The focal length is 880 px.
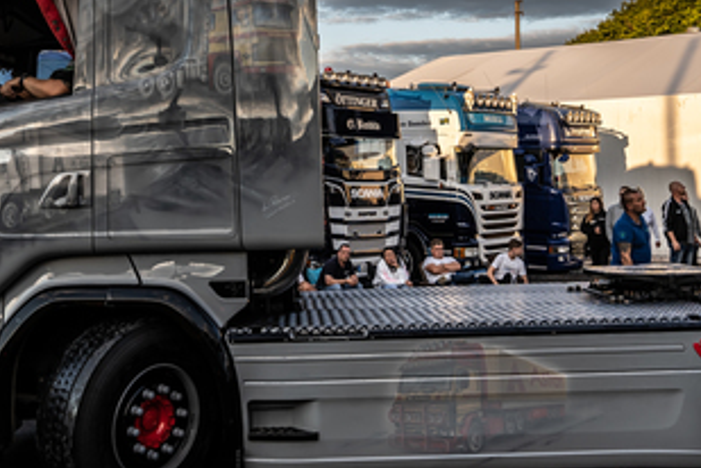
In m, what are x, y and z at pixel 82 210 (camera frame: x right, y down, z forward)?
(-1.33, -0.12, 4.33)

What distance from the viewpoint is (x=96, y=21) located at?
4.38 meters

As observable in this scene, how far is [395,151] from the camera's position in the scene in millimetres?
14814

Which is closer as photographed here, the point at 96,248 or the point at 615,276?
the point at 96,248

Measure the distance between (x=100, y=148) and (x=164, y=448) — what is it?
1590mm

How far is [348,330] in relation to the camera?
455 centimetres

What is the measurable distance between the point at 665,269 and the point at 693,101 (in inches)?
654

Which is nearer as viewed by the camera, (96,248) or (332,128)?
(96,248)

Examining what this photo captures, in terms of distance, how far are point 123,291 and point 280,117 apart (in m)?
1.18

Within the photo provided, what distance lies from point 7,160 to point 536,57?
1032 inches

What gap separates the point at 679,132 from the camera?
2104cm

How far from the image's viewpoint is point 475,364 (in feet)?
15.0

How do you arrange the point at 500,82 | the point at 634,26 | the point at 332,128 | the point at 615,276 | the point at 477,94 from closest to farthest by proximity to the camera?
the point at 615,276
the point at 332,128
the point at 477,94
the point at 500,82
the point at 634,26

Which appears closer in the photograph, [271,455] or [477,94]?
[271,455]

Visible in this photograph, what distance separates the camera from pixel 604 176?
22.7 meters

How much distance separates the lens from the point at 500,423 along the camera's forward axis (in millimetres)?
4618

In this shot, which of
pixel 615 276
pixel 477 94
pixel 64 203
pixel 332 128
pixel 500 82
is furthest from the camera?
pixel 500 82

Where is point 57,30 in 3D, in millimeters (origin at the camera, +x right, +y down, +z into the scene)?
(-1534, -1061, 4464)

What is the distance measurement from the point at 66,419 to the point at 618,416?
276cm

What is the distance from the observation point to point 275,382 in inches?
178

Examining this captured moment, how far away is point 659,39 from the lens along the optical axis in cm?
2605

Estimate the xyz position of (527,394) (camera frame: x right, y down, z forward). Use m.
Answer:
(0.88, 0.79, 4.62)

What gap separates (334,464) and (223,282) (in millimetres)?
1061
